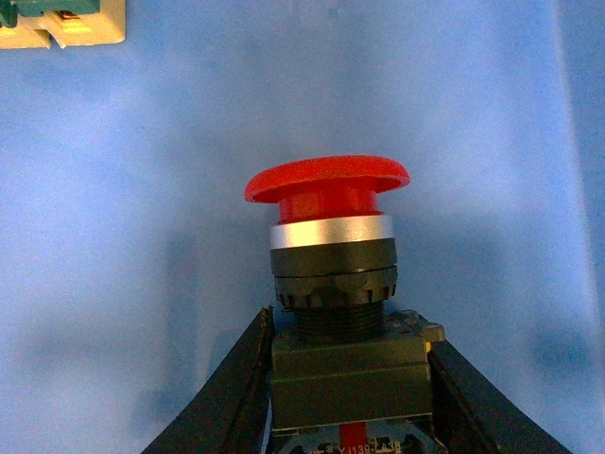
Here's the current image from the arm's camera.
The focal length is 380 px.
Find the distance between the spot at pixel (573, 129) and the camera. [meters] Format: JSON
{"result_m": 0.115}
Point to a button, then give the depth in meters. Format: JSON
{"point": [332, 284], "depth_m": 0.080}
